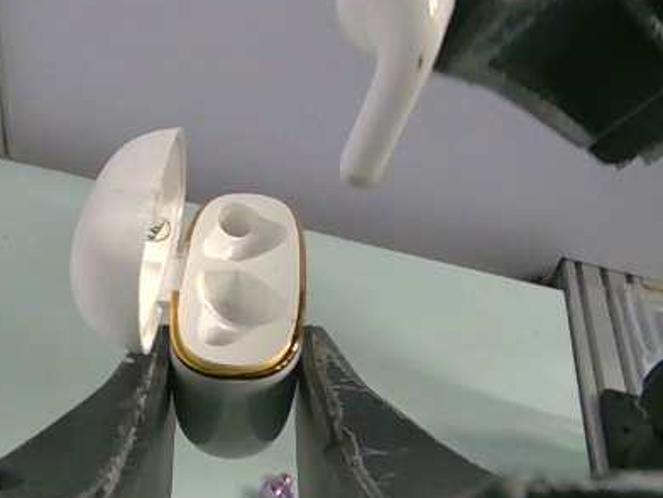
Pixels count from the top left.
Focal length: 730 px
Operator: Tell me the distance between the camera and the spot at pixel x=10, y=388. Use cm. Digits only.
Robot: 59.4
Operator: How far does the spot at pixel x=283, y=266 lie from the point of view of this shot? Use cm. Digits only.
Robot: 13.3
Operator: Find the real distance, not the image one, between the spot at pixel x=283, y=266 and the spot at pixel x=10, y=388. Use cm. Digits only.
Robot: 54.3
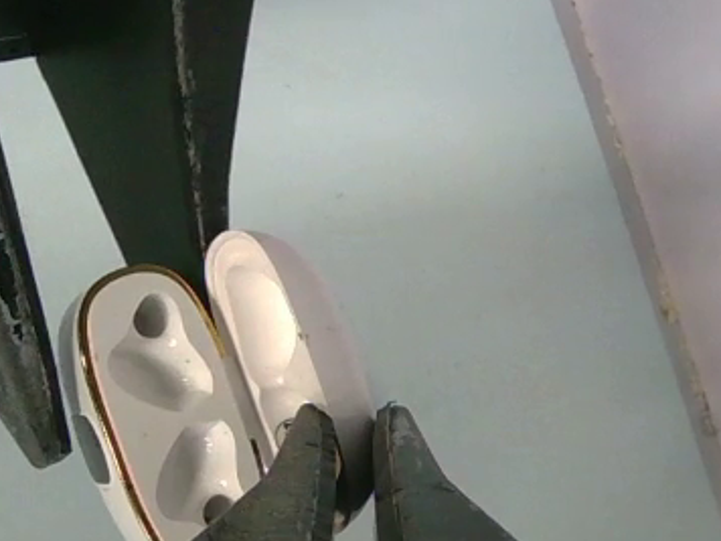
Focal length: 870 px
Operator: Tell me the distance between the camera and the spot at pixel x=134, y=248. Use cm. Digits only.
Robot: 16.9
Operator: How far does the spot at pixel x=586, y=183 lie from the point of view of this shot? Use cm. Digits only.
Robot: 61.7
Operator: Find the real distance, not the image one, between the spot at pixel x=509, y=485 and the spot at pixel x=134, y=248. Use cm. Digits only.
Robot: 40.5
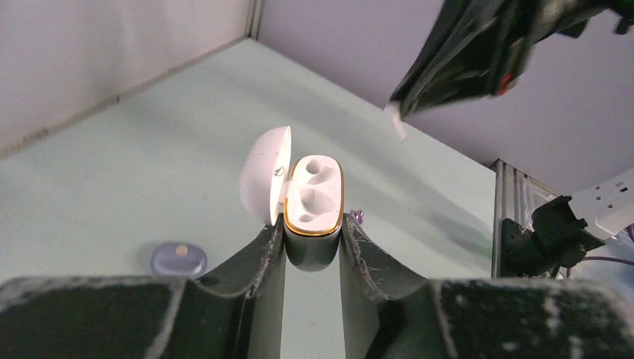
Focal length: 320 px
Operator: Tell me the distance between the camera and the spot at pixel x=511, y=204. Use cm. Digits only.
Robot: 70.2
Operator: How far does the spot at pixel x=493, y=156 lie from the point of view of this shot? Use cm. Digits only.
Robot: 81.3
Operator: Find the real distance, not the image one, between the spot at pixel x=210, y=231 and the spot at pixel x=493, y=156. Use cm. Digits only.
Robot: 71.0
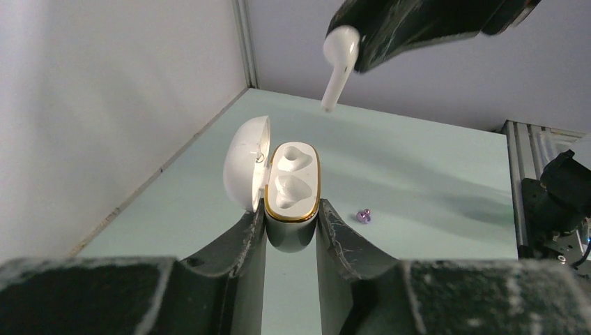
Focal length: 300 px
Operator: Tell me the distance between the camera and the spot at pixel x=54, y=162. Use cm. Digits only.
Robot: 48.7
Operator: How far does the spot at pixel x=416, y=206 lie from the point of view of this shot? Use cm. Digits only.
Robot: 57.0
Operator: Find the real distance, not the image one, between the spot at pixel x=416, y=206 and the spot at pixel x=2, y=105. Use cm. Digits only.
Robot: 67.1
